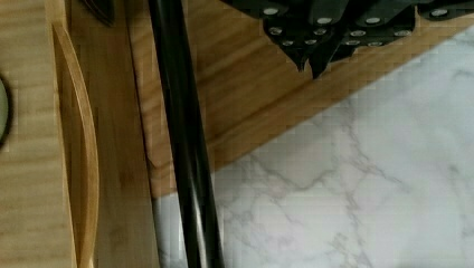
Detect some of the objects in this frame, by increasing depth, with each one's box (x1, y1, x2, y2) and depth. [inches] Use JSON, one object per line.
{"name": "wooden drawer", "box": [0, 0, 159, 268], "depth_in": 7.5}
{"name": "black metal pole", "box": [149, 0, 224, 268], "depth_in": 8.0}
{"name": "wooden board", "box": [69, 0, 159, 268], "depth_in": 8.7}
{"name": "wooden board", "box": [0, 0, 75, 268], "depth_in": 10.7}
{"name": "wooden board", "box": [129, 0, 474, 197], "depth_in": 11.3}

